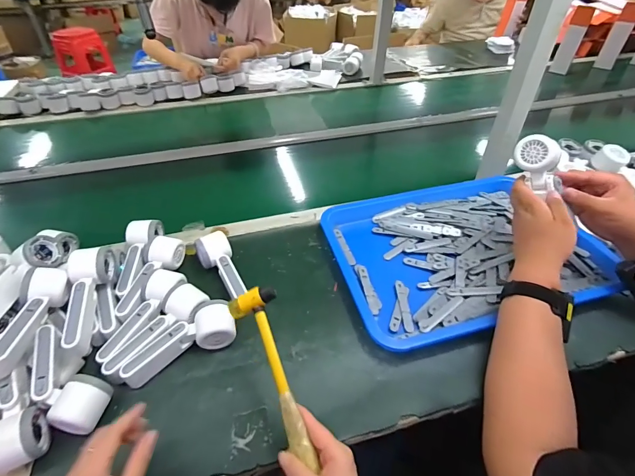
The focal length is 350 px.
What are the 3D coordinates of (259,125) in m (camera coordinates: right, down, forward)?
(-0.225, -0.434, 1.322)

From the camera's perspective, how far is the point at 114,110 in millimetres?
1173

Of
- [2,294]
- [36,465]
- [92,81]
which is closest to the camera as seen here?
[36,465]

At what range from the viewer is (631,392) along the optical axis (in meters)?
0.643

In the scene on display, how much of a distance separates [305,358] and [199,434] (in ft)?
0.565

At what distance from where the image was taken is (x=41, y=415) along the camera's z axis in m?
0.459

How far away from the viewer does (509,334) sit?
19.77 inches

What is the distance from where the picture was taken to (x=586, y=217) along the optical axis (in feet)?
1.980

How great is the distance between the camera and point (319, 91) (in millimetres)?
1313

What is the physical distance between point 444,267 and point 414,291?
78mm

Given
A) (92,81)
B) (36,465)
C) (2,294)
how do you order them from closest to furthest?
(36,465), (2,294), (92,81)

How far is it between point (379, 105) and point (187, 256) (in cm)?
104.3

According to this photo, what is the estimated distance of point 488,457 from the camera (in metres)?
0.460

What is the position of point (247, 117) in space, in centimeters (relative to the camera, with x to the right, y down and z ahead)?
(-27.0, -46.3, 131.0)

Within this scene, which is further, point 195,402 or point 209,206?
point 209,206

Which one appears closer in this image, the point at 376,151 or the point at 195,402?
the point at 195,402

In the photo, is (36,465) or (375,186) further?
(375,186)

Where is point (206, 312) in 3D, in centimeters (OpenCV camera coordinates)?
(-17.1, 11.2, 55.1)

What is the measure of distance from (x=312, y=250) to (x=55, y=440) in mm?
469

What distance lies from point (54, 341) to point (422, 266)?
598 mm

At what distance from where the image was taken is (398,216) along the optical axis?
0.746 metres

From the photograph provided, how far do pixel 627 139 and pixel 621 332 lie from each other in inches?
55.94

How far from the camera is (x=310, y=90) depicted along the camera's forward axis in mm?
1301
